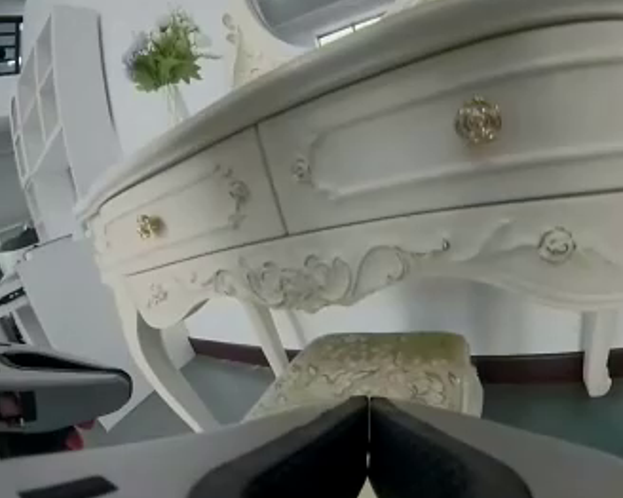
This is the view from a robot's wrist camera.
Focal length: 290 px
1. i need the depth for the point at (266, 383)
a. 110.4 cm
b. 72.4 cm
a.
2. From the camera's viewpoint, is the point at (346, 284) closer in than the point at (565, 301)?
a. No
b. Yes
a.
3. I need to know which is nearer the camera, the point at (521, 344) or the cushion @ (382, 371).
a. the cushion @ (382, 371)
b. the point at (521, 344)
a.
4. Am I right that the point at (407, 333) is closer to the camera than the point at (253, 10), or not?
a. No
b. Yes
b.
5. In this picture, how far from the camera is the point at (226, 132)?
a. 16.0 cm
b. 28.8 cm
b.
